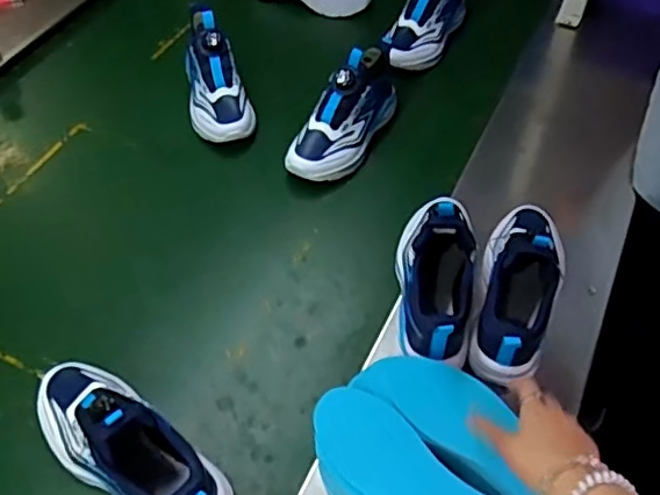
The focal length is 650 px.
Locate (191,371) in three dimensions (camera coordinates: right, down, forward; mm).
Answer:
(-167, 149, 781)

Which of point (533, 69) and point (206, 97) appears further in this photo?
point (533, 69)

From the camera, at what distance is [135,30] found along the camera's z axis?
3.837 ft

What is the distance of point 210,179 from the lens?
0.971 metres

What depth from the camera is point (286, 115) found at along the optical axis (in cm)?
104.7

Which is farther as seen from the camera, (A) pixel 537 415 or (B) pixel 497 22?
(B) pixel 497 22

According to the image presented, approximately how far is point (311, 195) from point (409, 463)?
450mm

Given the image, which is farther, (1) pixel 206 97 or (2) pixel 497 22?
(2) pixel 497 22

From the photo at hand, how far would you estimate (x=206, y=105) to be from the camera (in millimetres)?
981

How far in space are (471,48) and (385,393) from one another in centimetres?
70.5

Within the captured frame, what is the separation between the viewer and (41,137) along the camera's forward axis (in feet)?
3.367

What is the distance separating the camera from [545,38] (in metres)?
1.146

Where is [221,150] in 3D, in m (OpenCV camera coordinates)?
(-0.168, -0.150, 1.002)

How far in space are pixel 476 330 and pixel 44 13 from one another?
0.986m

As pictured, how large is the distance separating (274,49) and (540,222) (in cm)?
59.9

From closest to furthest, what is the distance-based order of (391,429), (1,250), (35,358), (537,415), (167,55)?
(537,415), (391,429), (35,358), (1,250), (167,55)

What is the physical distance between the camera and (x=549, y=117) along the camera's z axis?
3.935 feet

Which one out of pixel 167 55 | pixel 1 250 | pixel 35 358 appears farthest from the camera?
pixel 167 55

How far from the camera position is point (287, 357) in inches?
31.11

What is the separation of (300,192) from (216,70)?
0.225 metres

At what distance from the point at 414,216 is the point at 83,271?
44.3 centimetres

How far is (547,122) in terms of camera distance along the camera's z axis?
120.2 centimetres

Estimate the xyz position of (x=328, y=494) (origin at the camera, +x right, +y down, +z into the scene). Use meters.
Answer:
(-0.002, 0.248, 0.654)
